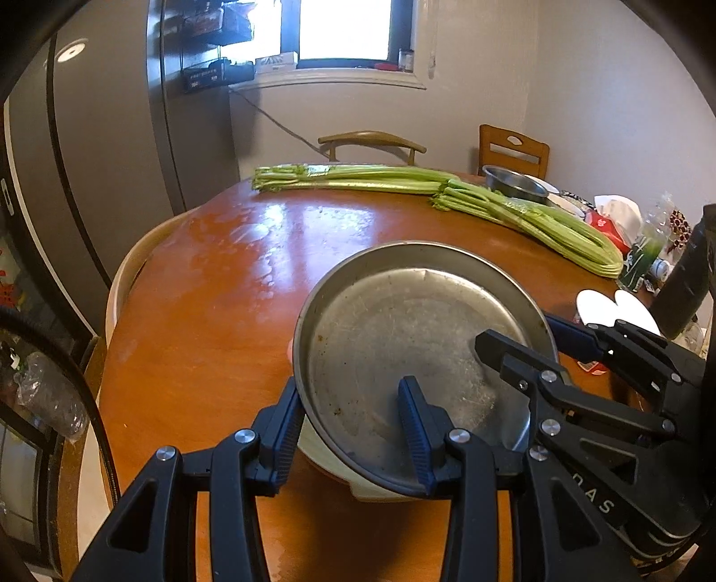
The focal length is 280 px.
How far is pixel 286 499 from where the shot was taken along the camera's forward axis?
0.508 feet

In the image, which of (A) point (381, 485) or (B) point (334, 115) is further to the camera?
(B) point (334, 115)

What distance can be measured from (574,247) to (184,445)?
0.606 meters

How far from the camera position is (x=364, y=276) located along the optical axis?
16.4 cm

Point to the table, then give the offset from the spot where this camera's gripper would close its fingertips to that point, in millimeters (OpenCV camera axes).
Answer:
[202,323], offset (-162, -24, 129)

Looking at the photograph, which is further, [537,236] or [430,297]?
[537,236]

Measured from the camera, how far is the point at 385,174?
1.579ft

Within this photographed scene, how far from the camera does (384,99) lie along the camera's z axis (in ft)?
3.289

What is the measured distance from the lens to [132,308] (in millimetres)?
266

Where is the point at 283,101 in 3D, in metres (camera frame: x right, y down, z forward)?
(-0.334, -0.977, 0.963)

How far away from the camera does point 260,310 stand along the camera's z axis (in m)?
0.276

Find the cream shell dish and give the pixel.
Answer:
[331, 466]

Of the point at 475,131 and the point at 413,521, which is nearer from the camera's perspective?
the point at 413,521

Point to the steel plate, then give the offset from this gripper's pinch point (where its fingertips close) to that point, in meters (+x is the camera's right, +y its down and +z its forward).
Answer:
[416,354], offset (0.033, -0.013, 0.013)

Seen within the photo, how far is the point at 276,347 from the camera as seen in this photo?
245 millimetres

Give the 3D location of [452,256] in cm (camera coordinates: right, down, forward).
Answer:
(6.1, -3.5, 16.3)

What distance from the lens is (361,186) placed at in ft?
1.606

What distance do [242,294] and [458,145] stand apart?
139.4 cm

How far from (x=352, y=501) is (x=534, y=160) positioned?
157.1 centimetres

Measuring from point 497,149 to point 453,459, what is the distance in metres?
1.436
